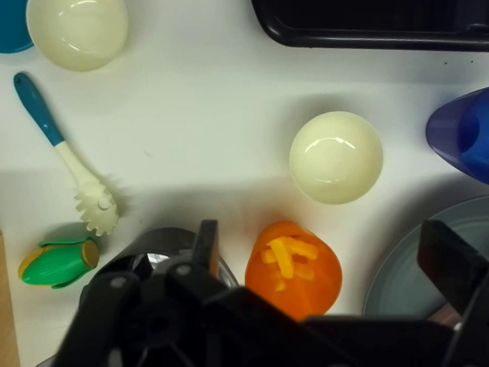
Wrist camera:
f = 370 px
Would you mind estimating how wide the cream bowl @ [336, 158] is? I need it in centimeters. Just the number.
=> 8.0
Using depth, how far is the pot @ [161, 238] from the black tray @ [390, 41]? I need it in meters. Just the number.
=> 0.252
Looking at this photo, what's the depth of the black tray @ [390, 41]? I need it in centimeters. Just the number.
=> 30.5
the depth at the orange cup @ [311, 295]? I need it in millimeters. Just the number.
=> 303
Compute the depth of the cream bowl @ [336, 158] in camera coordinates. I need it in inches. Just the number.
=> 13.4
